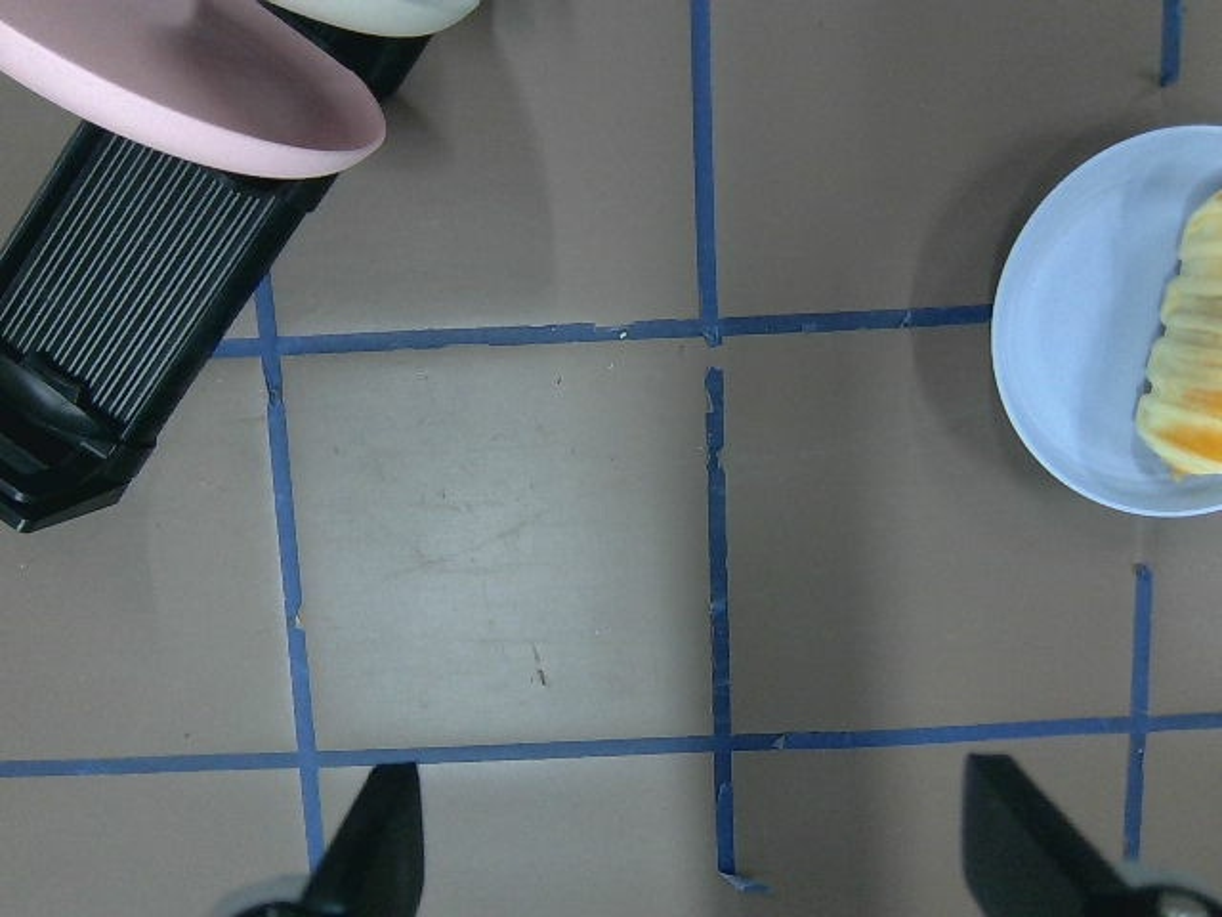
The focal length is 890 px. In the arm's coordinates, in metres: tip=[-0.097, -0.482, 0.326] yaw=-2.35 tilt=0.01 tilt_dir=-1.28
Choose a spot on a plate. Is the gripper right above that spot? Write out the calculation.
Plate: at (1093, 262)
Spot straight below the gripper: (639, 504)
Gap right in the picture ~ 0.246 m
Gap up in the picture ~ 0.125 m
Picture right, in the arm's axes = (cos(yaw), sin(yaw)) = (cos(-2.35), sin(-2.35)) = (-0.703, -0.711)
Picture up, in the arm's axes = (-sin(yaw), cos(yaw)) = (0.711, -0.703)
Move = gap right * picture right + gap up * picture up = 0.246 * (-0.703, -0.711) + 0.125 * (0.711, -0.703) = (-0.084, -0.263) m
Target = tip + move = (-0.097, -0.482) + (-0.084, -0.263) = (-0.181, -0.745) m
Length of the move = sqrt((-0.084)**2 + (-0.263)**2) = 0.276 m
Lined up (within 0.02 m)? 0.276 >= 0.02, so no
